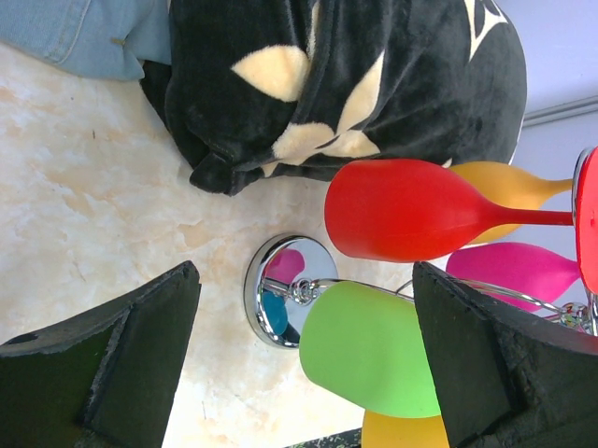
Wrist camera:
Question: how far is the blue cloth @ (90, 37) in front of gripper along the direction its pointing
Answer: About 23.2 cm along the axis.

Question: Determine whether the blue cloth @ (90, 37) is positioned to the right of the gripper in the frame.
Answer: no

